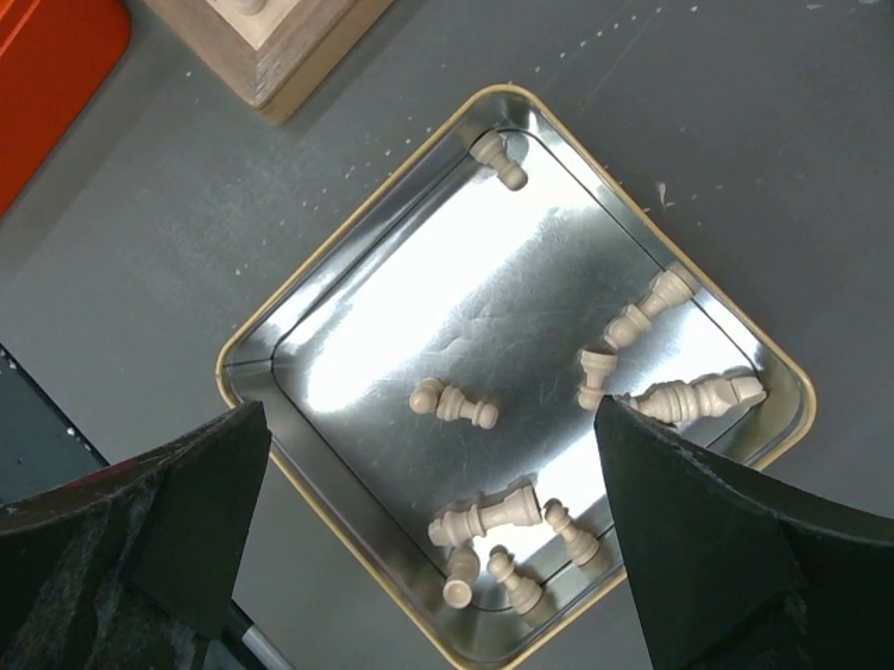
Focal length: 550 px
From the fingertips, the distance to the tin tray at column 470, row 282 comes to 13.3cm.
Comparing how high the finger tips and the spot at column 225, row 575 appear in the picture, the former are higher.
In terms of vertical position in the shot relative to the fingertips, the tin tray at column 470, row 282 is further up.
